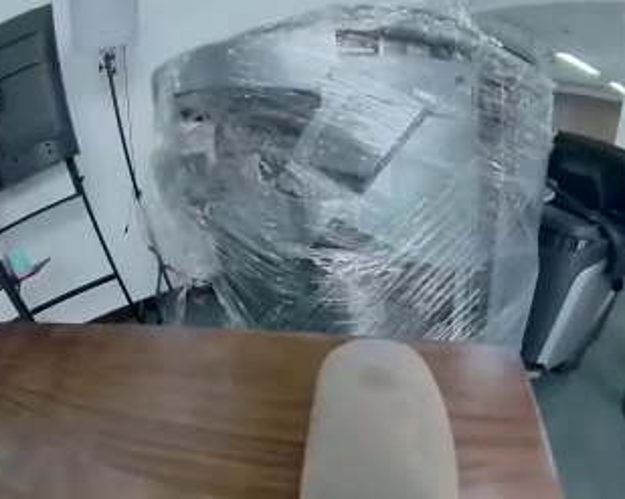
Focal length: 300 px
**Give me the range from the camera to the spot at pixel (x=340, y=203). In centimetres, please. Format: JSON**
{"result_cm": 36.4}

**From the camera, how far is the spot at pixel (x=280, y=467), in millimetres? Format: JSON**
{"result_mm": 150}

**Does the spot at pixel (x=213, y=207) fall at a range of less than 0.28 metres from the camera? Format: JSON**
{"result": false}

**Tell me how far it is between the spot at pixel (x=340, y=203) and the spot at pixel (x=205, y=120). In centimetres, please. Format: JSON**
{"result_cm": 17.9}

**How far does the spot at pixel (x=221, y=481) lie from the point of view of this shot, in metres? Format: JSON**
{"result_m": 0.144}

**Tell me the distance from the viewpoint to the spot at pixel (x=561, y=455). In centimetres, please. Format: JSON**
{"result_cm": 61.1}

